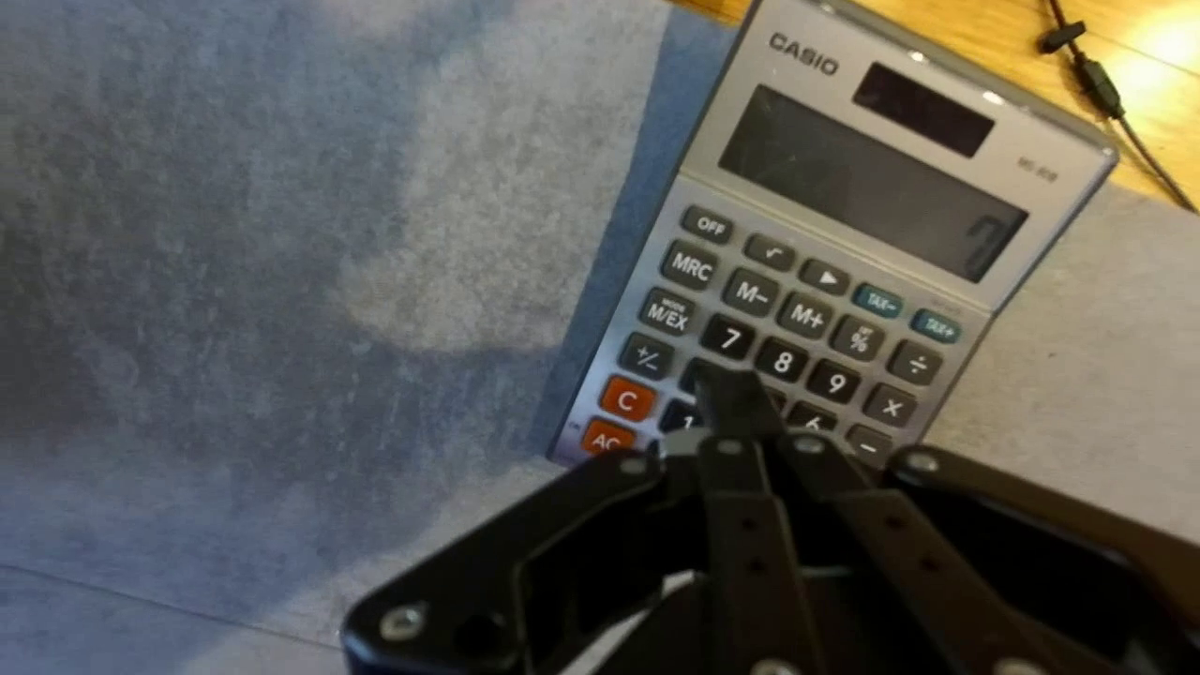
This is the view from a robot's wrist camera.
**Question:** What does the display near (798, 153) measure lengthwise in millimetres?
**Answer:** 82 mm.

